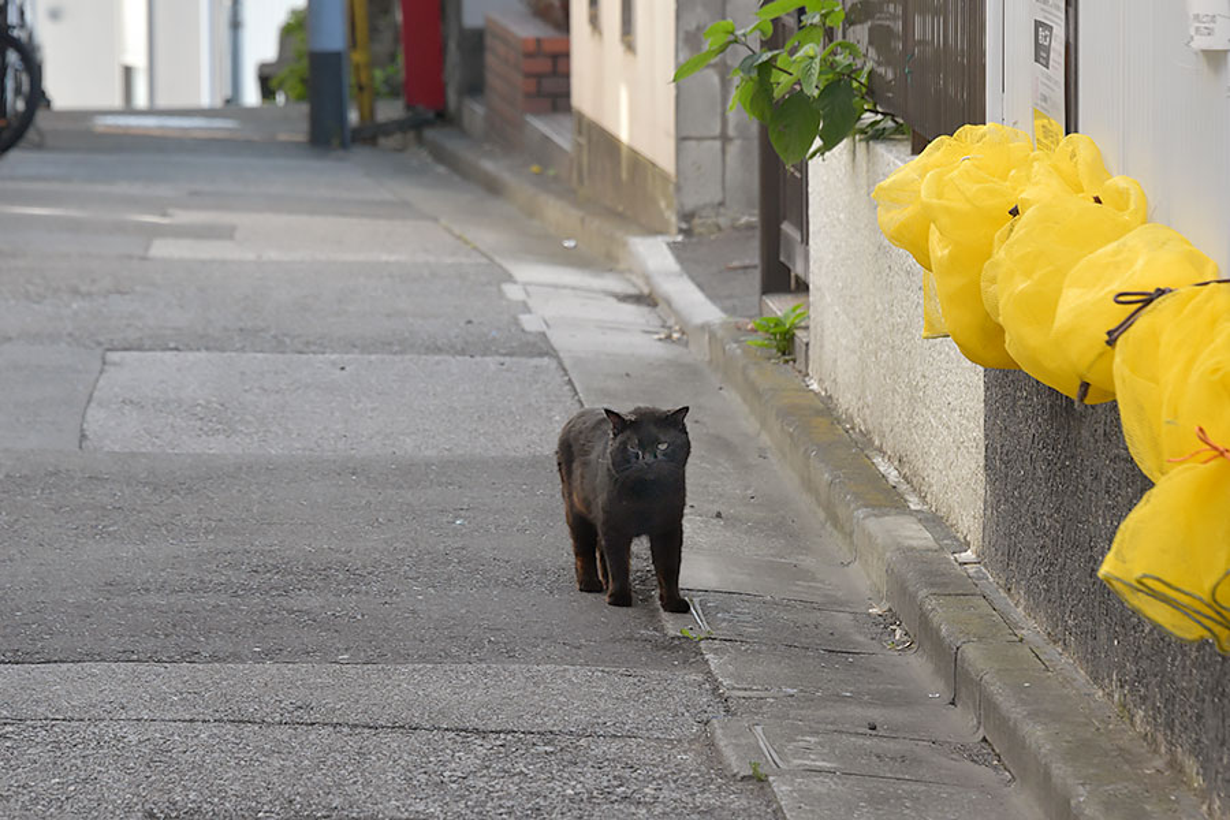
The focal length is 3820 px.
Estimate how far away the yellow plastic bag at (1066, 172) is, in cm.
843.7
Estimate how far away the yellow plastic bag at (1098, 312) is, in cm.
699.6
